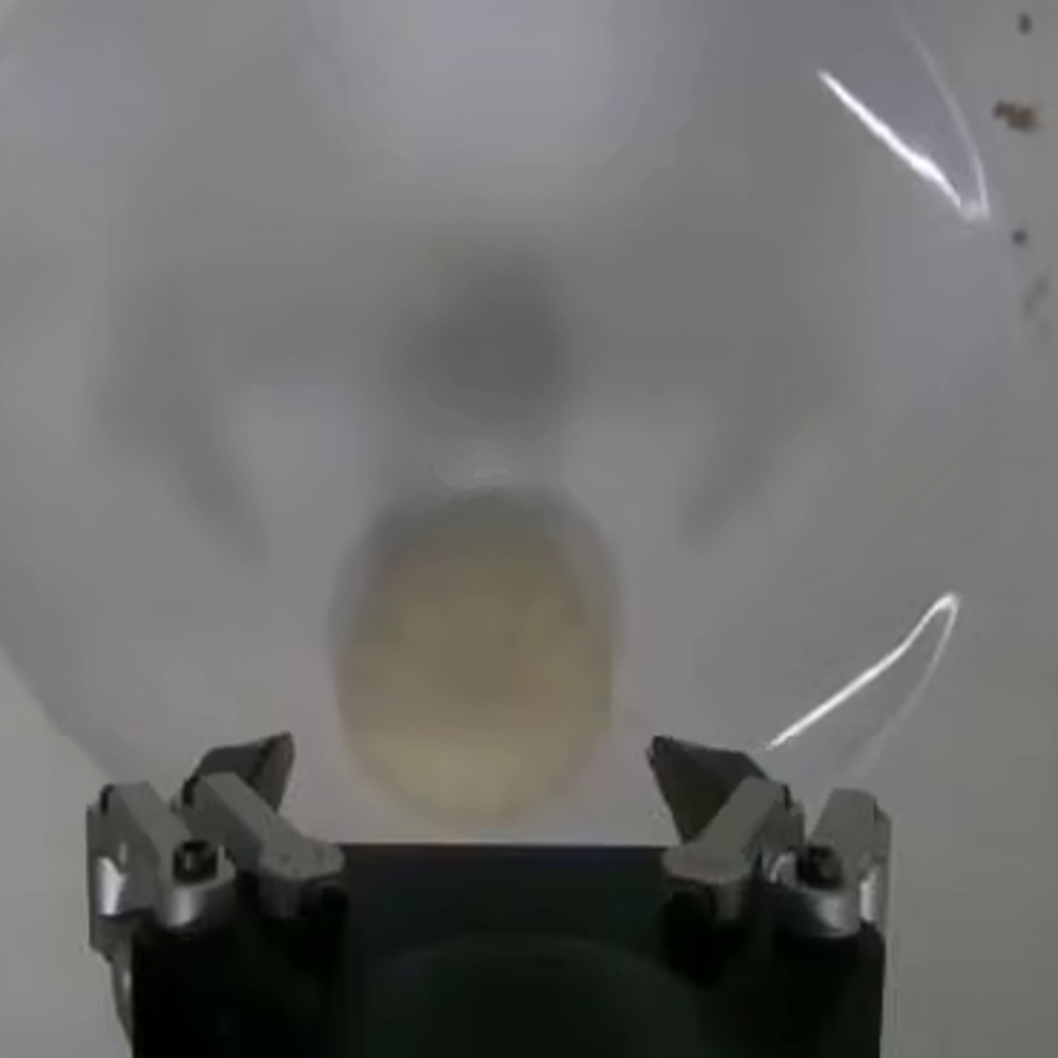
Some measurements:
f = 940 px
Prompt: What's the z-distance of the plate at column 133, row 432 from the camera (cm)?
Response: 27.0 cm

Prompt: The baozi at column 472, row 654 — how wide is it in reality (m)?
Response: 0.083 m

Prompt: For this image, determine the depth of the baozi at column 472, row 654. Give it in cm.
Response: 28.3 cm

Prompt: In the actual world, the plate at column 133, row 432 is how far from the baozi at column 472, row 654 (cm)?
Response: 11.8 cm

